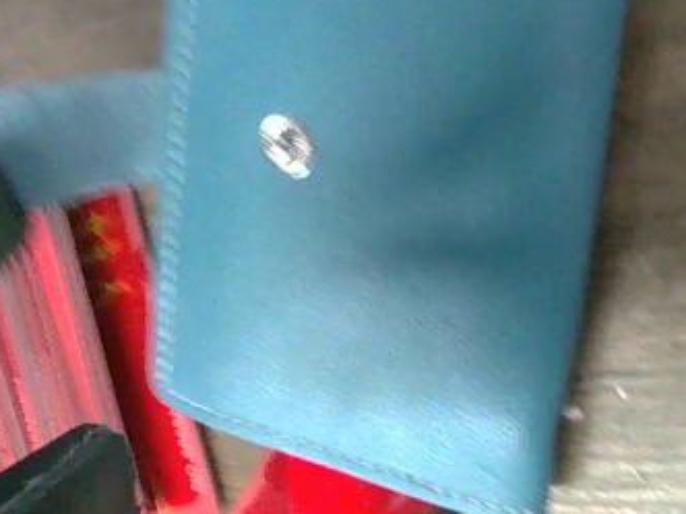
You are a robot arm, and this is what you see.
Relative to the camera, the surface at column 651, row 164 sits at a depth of 4.6 in.
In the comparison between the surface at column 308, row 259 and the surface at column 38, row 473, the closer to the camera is the surface at column 38, row 473.
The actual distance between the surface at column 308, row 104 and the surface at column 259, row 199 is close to 0.7 in.
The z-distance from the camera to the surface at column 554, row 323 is 4.5 in.
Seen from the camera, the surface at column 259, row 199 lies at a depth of 5.1 in.
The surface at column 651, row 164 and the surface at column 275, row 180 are 2.3 in apart.
